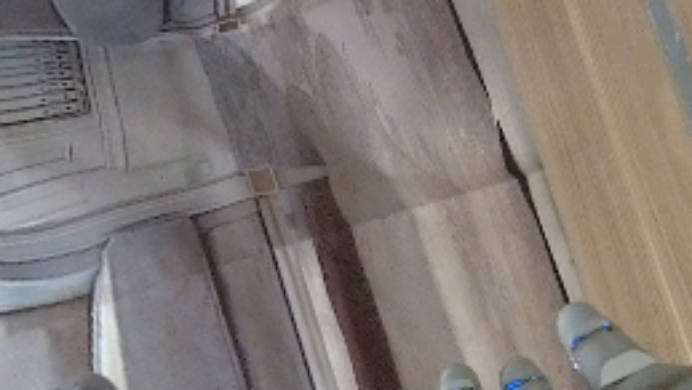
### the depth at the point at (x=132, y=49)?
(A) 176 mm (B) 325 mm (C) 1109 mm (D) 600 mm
D

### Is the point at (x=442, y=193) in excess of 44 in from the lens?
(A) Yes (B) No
B

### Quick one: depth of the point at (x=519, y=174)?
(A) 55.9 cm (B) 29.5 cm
A

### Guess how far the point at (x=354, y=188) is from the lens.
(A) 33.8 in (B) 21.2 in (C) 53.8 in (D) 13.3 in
B

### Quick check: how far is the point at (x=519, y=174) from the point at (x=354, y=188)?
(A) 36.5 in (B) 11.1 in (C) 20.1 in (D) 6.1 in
D

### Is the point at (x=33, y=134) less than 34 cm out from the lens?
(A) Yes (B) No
B

